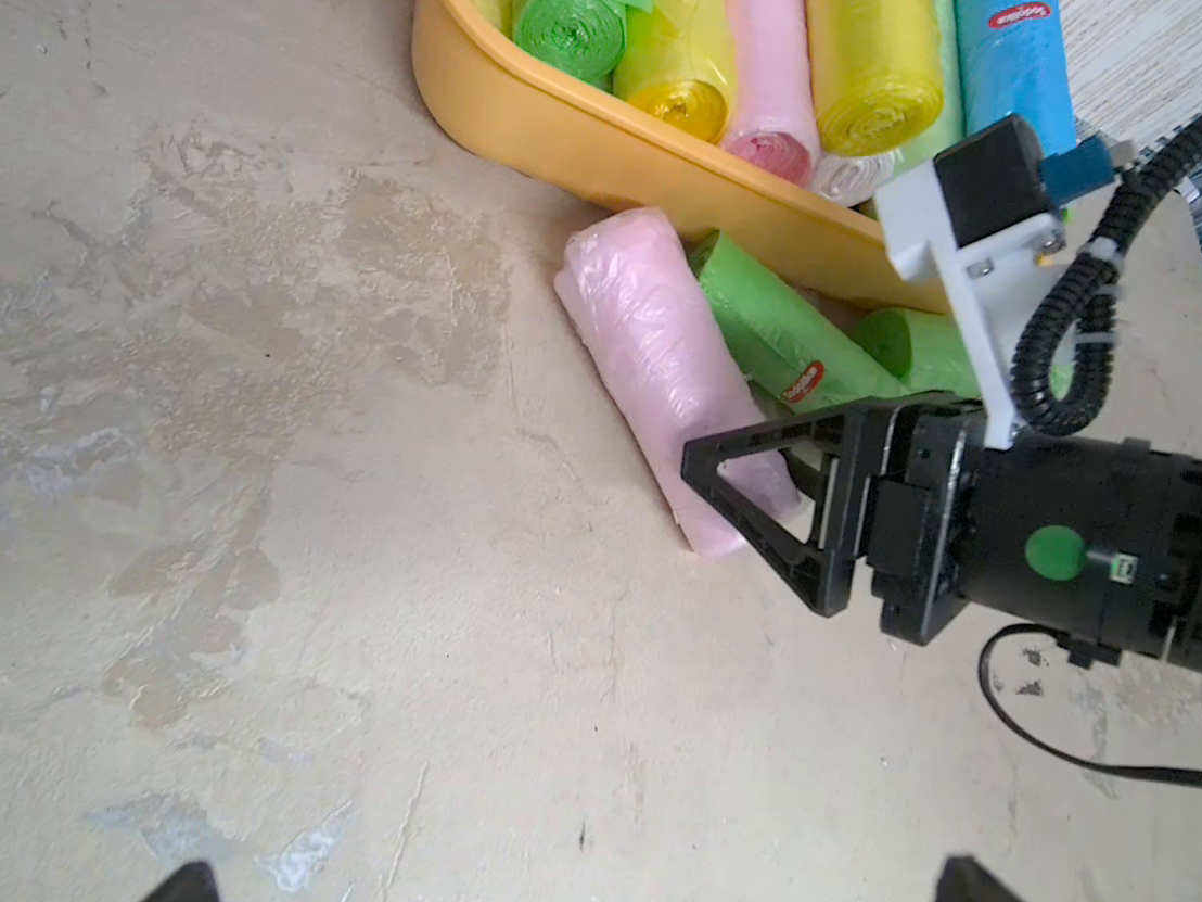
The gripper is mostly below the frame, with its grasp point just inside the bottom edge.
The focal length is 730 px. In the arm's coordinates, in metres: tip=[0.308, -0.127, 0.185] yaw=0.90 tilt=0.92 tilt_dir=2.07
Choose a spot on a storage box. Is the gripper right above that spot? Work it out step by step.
Storage box: at (565, 149)
Spot straight below the gripper: (348, 812)
Error right in the picture ≈ 0.052 m
Error up in the picture ≈ 0.232 m
Picture right, in the arm's axes = (cos(yaw), sin(yaw)) = (cos(0.90), sin(0.90)) = (0.622, 0.783)
Picture up, in the arm's axes = (-sin(yaw), cos(yaw)) = (-0.783, 0.622)
Move = error right * picture right + error up * picture up = 0.052 * (0.622, 0.783) + 0.232 * (-0.783, 0.622) = (-0.149, 0.185) m
Goal = tip + move = (0.308, -0.127) + (-0.149, 0.185) = (0.159, 0.058) m
Length of the move = sqrt((-0.149)^2 + 0.185^2) = 0.238 m
Lined up (within 0.02 m)? 0.238 >= 0.02, so no
